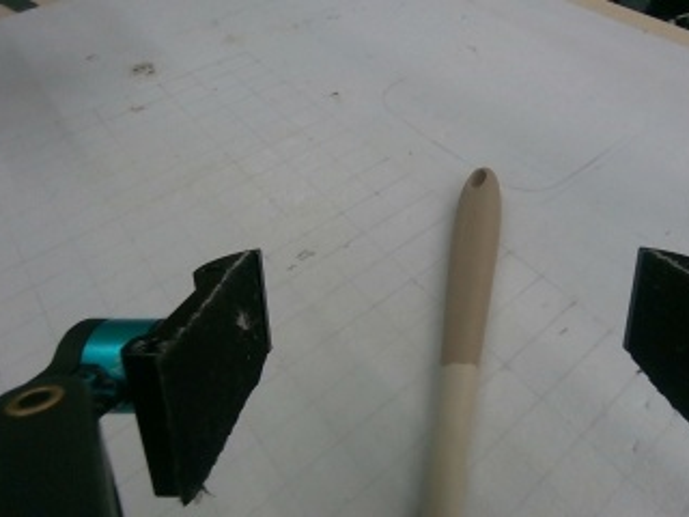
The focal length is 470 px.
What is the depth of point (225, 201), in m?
0.263
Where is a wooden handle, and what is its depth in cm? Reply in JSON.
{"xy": [476, 231], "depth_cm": 22.7}
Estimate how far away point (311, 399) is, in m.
0.189
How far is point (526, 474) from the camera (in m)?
0.169
